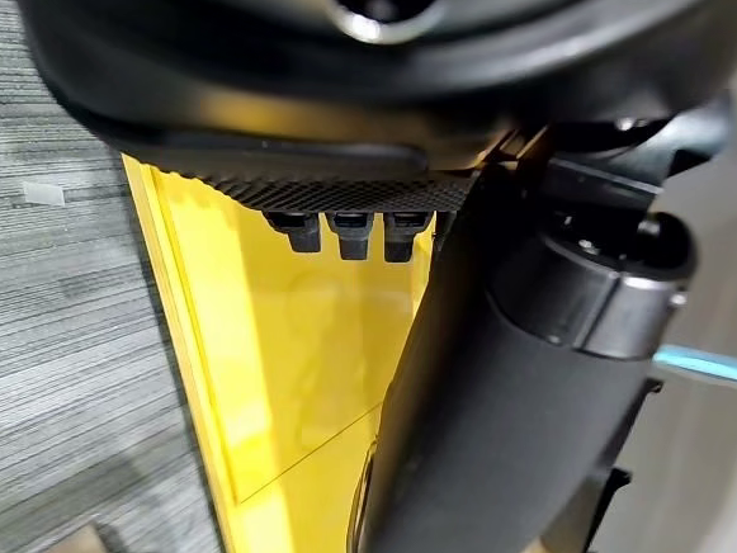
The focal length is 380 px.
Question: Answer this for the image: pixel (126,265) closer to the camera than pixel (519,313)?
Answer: nope

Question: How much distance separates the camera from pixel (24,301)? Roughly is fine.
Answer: 55 centimeters.

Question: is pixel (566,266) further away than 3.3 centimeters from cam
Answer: yep

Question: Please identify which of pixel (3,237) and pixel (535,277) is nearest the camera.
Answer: Pixel (535,277) sits closer.

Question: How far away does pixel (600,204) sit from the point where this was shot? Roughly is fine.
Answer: It's 6 centimeters away.

